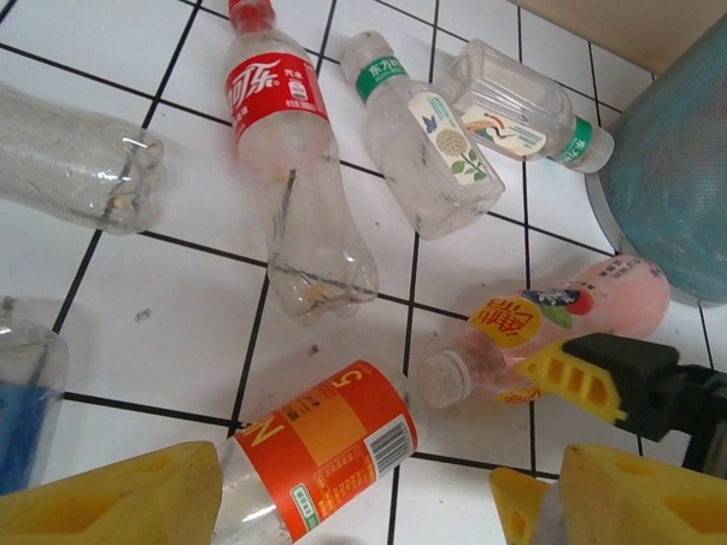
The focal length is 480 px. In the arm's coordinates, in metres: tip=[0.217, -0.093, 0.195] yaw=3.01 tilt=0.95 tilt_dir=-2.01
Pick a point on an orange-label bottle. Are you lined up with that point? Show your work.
Orange-label bottle: at (316, 461)
Spot straight below the gripper: (268, 488)
Error right in the picture ≈ 0.020 m
Error up in the picture ≈ 0.012 m
Picture right, in the arm's axes = (cos(yaw), sin(yaw)) = (cos(3.01), sin(3.01)) = (-0.991, 0.131)
Picture up, in the arm's axes = (-sin(yaw), cos(yaw)) = (-0.131, -0.991)
Move = error right * picture right + error up * picture up = 0.020 * (-0.991, 0.131) + 0.012 * (-0.131, -0.991) = (-0.021, -0.009) m
Goal = tip + move = (0.217, -0.093) + (-0.021, -0.009) = (0.196, -0.102) m
Length of the move = sqrt((-0.021)^2 + (-0.009)^2) = 0.023 m
Lined up (within 0.02 m)? 0.023 >= 0.02, so no
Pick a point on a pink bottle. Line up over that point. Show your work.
Pink bottle: at (549, 316)
Spot straight below the gripper: (268, 488)
Error right in the picture ≈ 0.159 m
Error up in the picture ≈ 0.100 m
Picture right, in the arm's axes = (cos(yaw), sin(yaw)) = (cos(3.01), sin(3.01)) = (-0.991, 0.131)
Picture up, in the arm's axes = (-sin(yaw), cos(yaw)) = (-0.131, -0.991)
Move = error right * picture right + error up * picture up = 0.159 * (-0.991, 0.131) + 0.100 * (-0.131, -0.991) = (-0.171, -0.078) m
Goal = tip + move = (0.217, -0.093) + (-0.171, -0.078) = (0.046, -0.171) m
Length of the move = sqrt((-0.171)^2 + (-0.078)^2) = 0.188 m
Lined up before moving (within 0.02 m)? 0.188 >= 0.02, so no
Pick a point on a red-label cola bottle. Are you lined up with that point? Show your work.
Red-label cola bottle: at (283, 157)
Spot straight below the gripper: (268, 488)
Error right in the picture ≈ -0.008 m (measured parallel to the ground, though from here the point appears right of the landing spot)
Error up in the picture ≈ 0.177 m
Picture right, in the arm's axes = (cos(yaw), sin(yaw)) = (cos(3.01), sin(3.01)) = (-0.991, 0.131)
Picture up, in the arm's axes = (-sin(yaw), cos(yaw)) = (-0.131, -0.991)
Move = error right * picture right + error up * picture up = -0.008 * (-0.991, 0.131) + 0.177 * (-0.131, -0.991) = (-0.015, -0.176) m
Goal = tip + move = (0.217, -0.093) + (-0.015, -0.176) = (0.202, -0.269) m
Length of the move = sqrt((-0.015)^2 + (-0.176)^2) = 0.177 m
Lined up (within 0.02 m)? 0.177 >= 0.02, so no
